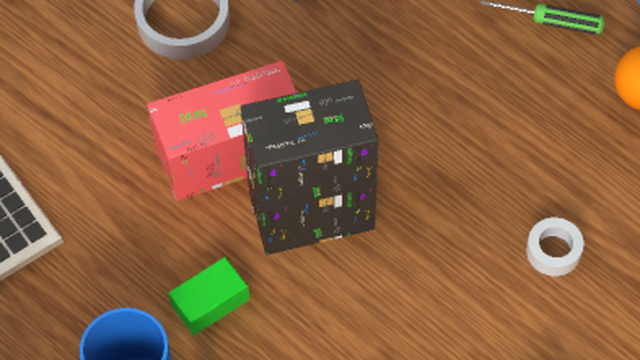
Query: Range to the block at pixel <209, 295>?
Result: 1.45 m
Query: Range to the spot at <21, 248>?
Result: 1.49 m
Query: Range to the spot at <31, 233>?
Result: 1.50 m
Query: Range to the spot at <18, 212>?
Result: 1.51 m
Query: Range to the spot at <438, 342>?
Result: 1.46 m
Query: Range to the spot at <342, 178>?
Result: 1.41 m
